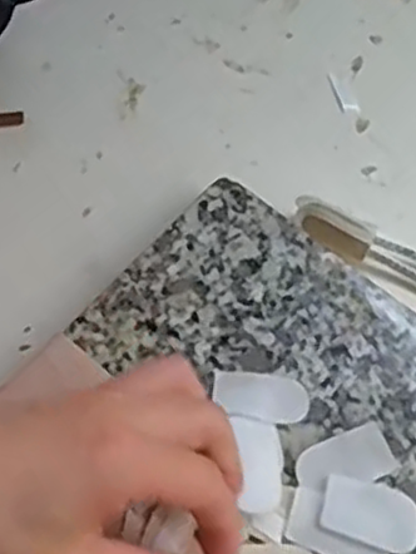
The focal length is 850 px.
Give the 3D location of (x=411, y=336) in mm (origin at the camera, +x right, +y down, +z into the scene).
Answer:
(99, 28, 416)

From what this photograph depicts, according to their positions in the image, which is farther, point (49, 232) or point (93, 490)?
point (49, 232)

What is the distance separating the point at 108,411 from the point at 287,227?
0.539ft

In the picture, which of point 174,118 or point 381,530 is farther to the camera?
point 174,118

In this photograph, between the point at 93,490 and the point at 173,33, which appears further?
the point at 173,33

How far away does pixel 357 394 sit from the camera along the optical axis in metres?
0.403

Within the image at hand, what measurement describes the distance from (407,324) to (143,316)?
12.9cm

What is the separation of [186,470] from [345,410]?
0.109m

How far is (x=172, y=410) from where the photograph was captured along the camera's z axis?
1.082 feet

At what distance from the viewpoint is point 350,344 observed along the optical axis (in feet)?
1.356

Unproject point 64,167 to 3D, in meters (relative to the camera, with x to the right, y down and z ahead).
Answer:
(-0.081, -0.062, 0.476)

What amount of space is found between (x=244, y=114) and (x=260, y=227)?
9.4cm

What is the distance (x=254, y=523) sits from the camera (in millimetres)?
368

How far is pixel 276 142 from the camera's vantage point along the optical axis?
489mm

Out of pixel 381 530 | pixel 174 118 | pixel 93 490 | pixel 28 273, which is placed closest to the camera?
pixel 93 490

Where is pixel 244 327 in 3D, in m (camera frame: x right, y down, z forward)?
(0.018, 0.024, 0.414)

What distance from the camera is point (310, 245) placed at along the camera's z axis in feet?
1.425

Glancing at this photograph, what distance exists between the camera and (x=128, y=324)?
1.354ft

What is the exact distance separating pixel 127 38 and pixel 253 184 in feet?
0.431

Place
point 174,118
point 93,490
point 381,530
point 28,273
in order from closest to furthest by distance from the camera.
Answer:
point 93,490 < point 381,530 < point 28,273 < point 174,118

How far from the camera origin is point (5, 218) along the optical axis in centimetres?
45.9

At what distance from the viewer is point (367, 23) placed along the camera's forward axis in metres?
0.533

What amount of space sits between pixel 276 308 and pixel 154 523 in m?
0.116
